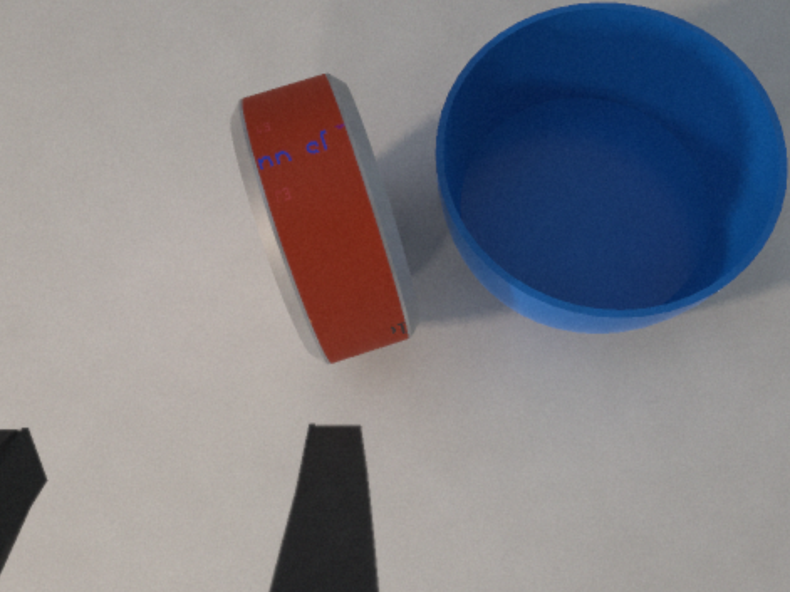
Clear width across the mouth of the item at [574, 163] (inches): 4.1
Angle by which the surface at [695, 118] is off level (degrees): 77
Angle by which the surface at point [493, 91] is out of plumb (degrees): 10
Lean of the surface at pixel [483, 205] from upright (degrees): 90
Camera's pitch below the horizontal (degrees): 72
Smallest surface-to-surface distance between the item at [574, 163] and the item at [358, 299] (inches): 0.7
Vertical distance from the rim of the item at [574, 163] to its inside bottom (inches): 1.7
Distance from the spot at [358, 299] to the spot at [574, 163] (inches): 4.8
